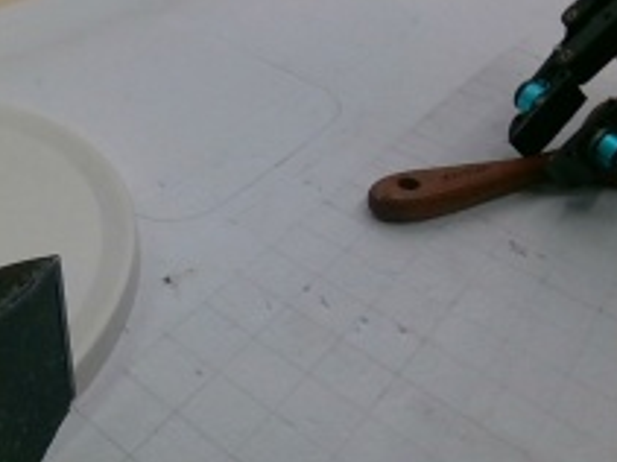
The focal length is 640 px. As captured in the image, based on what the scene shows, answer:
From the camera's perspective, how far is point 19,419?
0.078 meters

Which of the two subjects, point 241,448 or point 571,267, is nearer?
point 241,448

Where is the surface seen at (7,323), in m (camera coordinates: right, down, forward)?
(-0.037, 0.011, 0.076)

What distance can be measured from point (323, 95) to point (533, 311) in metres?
0.169

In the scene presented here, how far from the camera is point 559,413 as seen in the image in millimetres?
212

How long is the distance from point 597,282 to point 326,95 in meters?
0.170

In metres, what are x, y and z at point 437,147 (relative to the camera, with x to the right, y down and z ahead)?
(0.065, -0.042, 0.324)

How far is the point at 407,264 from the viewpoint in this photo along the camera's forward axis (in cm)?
25.9

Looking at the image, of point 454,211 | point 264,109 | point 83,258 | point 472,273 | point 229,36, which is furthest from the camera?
point 229,36

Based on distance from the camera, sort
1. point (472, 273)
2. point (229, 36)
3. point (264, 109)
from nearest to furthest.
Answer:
point (472, 273) < point (264, 109) < point (229, 36)

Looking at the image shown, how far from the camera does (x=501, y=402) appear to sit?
0.214 meters

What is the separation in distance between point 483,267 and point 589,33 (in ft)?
0.418

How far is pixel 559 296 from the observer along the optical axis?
0.254m

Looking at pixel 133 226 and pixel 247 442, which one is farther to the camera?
pixel 133 226

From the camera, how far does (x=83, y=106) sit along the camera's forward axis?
1.051 feet

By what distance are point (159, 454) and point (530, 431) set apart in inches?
4.66

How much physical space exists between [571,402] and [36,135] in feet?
0.794

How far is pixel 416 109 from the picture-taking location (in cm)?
35.0

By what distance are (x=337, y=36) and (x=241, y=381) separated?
26.7cm

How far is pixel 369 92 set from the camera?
359 mm

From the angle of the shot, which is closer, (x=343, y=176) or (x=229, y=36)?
(x=343, y=176)

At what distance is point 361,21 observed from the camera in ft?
1.406

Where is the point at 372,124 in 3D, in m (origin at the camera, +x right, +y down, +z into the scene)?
(0.033, -0.056, 0.335)
